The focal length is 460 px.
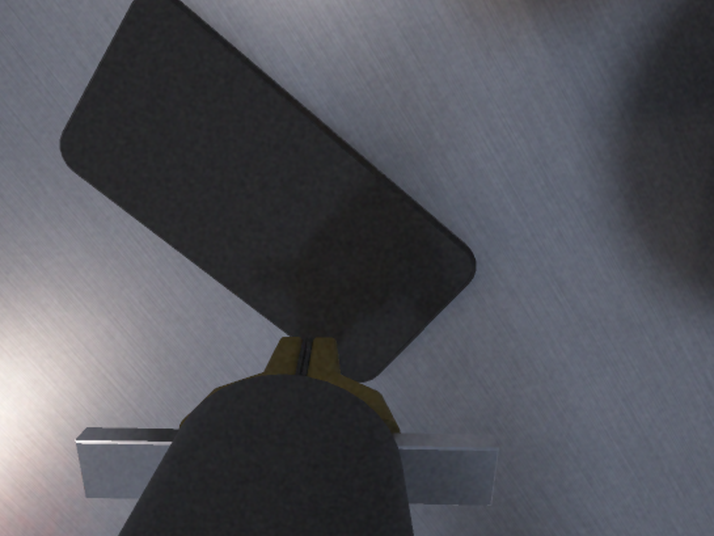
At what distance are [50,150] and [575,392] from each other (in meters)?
0.228

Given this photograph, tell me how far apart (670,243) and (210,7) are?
18.1 centimetres

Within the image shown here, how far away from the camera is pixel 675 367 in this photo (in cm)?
18.5

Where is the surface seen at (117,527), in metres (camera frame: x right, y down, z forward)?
(-0.123, 0.133, 0.232)

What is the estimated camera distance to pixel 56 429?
0.215 metres

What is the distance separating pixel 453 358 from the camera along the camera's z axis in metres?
0.190

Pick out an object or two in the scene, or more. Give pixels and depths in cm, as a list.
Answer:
- phone [260, 189]: 16.6 cm

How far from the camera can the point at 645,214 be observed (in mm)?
168

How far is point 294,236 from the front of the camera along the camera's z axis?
0.558ft

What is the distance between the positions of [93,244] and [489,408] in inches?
6.97

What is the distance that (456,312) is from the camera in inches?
7.23

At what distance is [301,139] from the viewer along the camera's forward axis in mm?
160

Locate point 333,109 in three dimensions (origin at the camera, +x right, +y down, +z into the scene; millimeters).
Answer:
(-8, -56, 164)

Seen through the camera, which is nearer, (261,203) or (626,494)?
(261,203)

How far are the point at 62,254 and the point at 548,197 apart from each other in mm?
192

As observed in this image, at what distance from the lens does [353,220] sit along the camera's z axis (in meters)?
0.167
